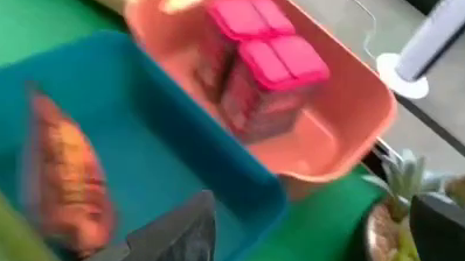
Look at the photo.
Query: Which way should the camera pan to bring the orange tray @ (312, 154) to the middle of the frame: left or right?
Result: right
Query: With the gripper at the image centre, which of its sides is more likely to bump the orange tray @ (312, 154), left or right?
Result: right
